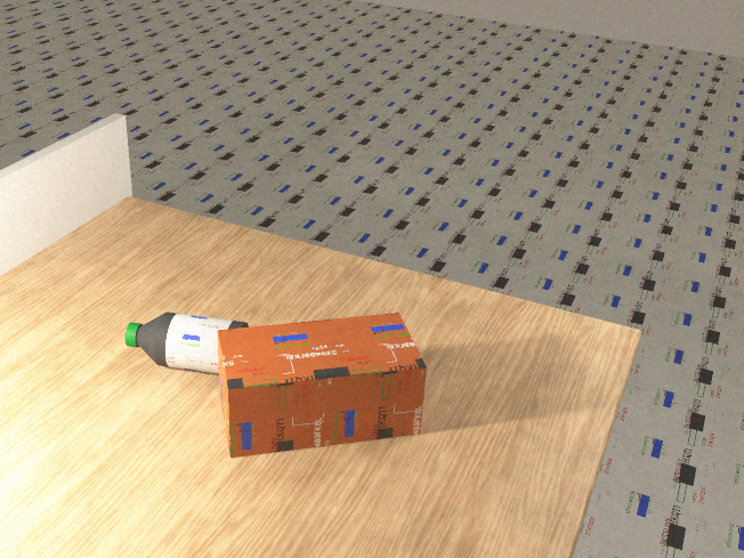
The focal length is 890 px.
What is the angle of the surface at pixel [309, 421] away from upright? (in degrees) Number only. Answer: 0
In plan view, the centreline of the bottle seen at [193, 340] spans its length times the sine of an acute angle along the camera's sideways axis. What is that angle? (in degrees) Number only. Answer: 84
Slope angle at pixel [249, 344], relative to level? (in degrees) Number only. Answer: 0
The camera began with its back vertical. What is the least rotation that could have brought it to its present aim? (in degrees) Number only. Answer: 31
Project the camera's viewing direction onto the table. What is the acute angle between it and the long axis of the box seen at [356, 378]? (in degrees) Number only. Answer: 74
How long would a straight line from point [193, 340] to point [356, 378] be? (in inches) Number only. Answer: 8.8
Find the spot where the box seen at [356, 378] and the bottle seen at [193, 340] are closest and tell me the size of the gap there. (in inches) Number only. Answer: 0.5
